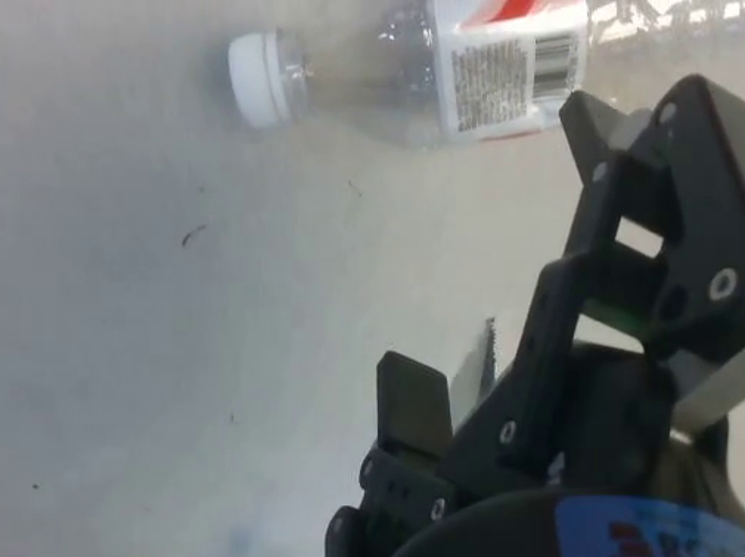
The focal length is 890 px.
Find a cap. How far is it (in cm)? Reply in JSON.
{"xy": [255, 69], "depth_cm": 31.9}
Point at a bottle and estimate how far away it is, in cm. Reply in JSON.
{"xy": [435, 72], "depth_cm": 30.5}
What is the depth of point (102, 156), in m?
0.39
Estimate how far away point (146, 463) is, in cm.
53.0
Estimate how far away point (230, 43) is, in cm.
35.4
